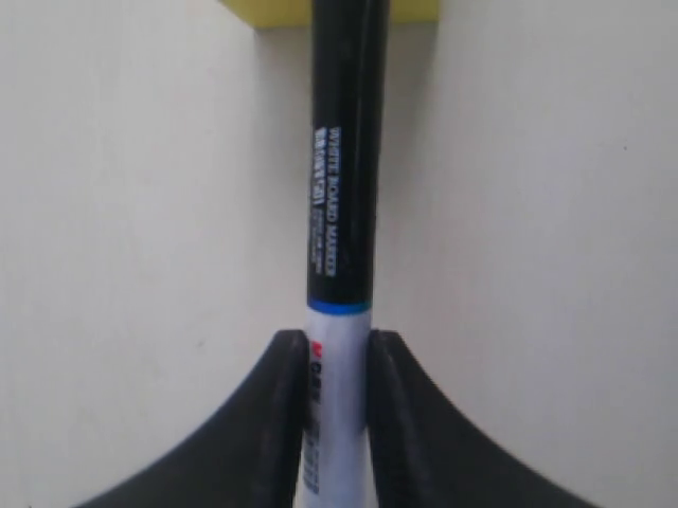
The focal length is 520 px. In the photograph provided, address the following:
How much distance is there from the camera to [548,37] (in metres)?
0.147

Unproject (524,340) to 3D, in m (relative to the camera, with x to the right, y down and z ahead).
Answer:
(0.055, 0.032, 0.155)

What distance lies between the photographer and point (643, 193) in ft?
0.475

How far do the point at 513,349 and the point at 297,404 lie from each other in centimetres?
8.6

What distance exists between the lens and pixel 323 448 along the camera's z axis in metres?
0.106

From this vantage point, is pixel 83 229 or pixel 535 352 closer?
pixel 535 352

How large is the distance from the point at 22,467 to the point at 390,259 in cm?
16.5

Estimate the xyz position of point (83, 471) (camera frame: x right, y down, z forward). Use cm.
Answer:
(-9.4, 8.9, 19.5)

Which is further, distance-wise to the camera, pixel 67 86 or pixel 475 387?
pixel 67 86

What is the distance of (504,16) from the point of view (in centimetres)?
14.9

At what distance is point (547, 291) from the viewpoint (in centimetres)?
15.2

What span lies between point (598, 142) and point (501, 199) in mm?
30

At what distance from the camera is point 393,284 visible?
16.3cm

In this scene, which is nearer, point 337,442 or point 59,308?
point 337,442

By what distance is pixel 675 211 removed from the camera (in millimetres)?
143

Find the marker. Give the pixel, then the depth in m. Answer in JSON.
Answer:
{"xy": [341, 191], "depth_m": 0.095}

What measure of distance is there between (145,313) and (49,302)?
0.040 m

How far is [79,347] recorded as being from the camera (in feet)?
0.630
